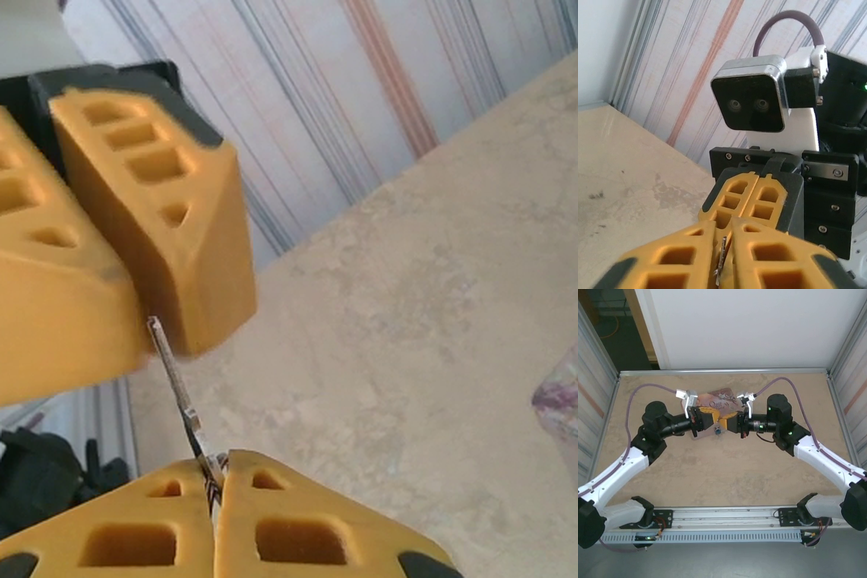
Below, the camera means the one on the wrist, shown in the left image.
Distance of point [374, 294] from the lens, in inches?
22.7
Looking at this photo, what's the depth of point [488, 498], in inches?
15.2
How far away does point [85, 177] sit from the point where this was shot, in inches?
3.9
